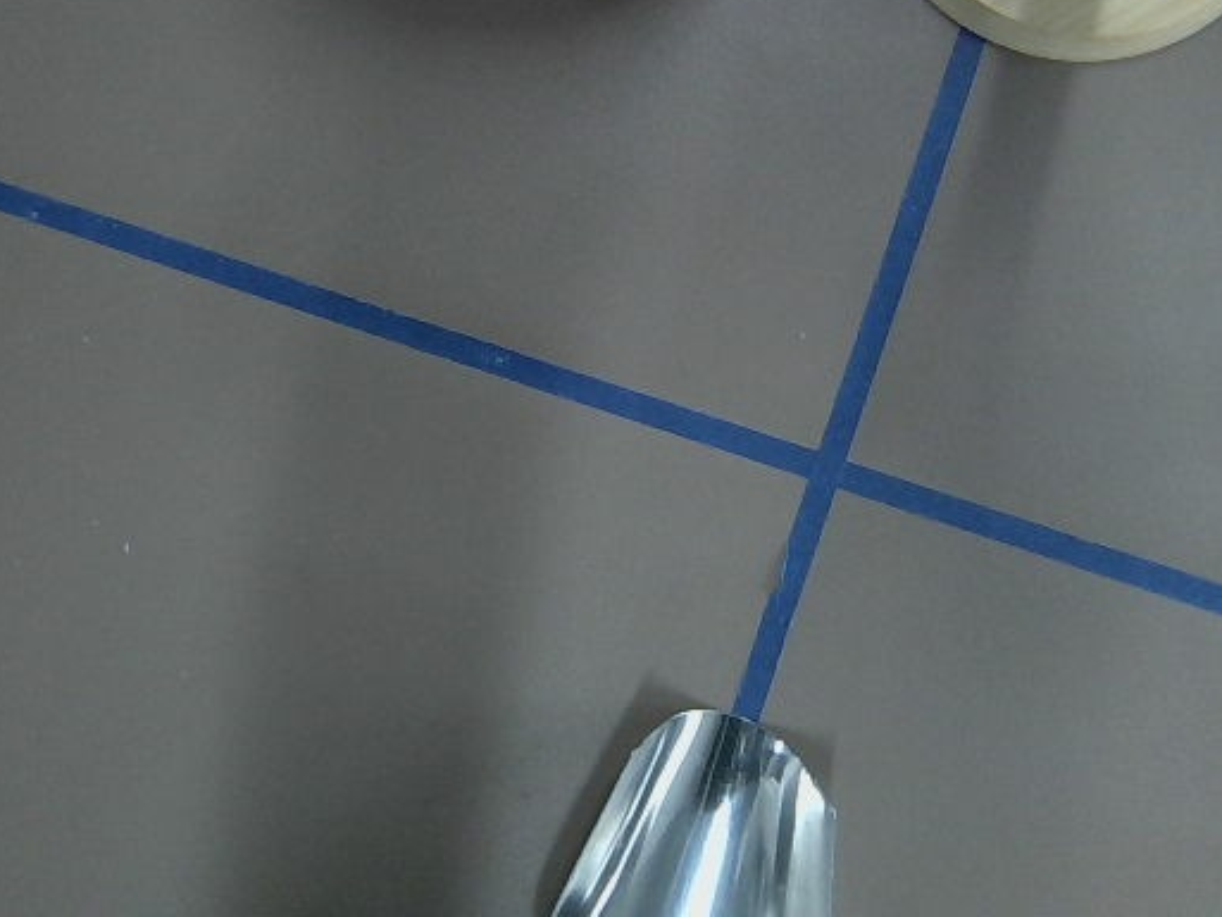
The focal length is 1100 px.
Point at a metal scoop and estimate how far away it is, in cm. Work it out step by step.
Pixel: (715, 827)
Opposite edges: (603, 813), (834, 813)
Size in pixels = 834 - 603 = 231 px
Real size ~ 7.7 cm
Distance = focal length * real size / size in pixels = 1100 * 7.7 / 231 = 36.7 cm
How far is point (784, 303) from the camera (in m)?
0.379
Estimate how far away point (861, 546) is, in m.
0.378
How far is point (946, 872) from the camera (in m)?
0.375
